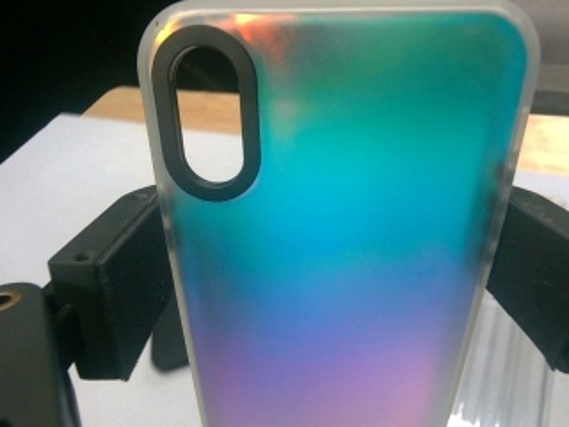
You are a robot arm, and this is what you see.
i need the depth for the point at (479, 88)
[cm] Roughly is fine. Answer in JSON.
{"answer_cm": 7}

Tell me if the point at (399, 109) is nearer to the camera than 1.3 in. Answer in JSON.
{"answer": false}

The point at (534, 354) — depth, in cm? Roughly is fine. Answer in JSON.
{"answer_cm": 23}

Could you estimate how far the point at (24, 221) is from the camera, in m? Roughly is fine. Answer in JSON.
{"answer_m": 0.46}

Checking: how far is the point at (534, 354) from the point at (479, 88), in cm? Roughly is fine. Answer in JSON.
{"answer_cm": 22}

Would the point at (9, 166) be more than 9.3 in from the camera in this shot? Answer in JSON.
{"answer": true}

